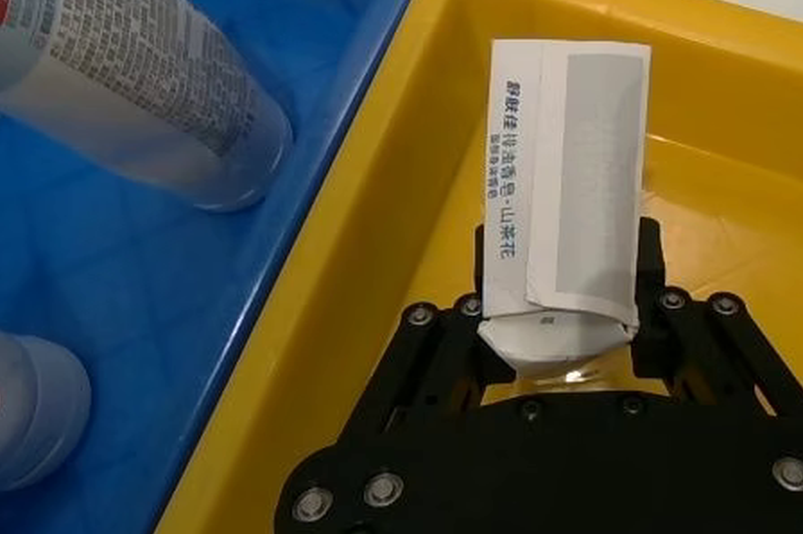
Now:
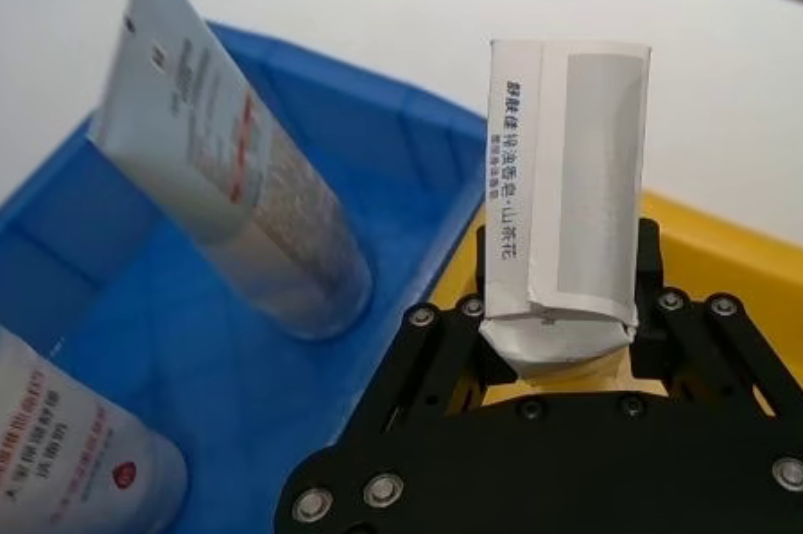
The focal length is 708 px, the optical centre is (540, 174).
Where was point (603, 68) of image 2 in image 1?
moved
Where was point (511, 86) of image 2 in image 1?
moved
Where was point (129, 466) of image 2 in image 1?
out of view
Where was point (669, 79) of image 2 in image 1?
out of view
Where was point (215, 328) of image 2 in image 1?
[105, 208]
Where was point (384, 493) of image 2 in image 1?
on the gripper
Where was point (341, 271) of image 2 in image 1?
[235, 121]
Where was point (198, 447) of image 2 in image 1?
[100, 350]
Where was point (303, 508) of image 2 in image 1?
on the gripper
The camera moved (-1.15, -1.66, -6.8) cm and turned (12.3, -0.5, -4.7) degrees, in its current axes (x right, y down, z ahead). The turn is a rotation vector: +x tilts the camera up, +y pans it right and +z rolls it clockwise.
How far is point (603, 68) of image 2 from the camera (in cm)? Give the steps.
Match in image 1: it moved, so can't triangulate
Estimated depth ≈ 14.2 cm
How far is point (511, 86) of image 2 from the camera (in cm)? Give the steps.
Match in image 1: it moved, so can't triangulate
Estimated depth ≈ 14.5 cm
